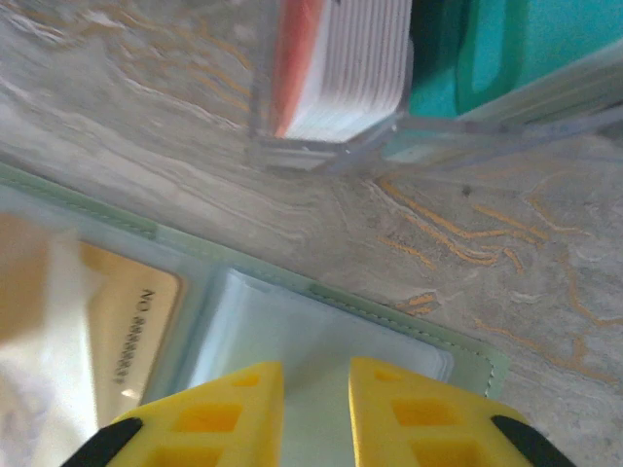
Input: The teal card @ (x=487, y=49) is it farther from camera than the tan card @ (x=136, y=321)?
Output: Nope
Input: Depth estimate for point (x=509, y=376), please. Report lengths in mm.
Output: 106
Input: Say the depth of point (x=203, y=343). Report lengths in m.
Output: 0.11
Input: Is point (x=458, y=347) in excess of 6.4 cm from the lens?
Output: Yep
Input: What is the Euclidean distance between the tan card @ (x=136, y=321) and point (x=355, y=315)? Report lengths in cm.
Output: 6
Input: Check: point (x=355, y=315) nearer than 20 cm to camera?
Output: Yep
